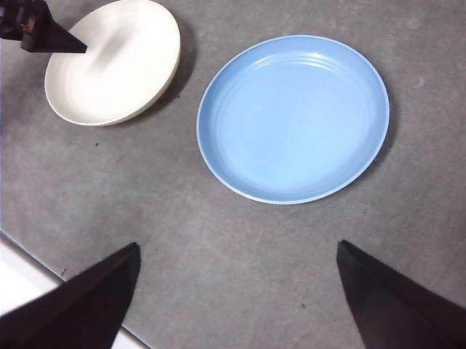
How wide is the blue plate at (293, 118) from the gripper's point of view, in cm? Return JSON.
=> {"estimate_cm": 19.9}
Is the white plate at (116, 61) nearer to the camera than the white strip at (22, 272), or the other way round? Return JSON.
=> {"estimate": "white strip"}
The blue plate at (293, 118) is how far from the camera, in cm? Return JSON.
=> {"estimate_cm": 36.5}
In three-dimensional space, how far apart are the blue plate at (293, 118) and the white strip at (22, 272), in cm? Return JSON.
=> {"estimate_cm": 35.7}
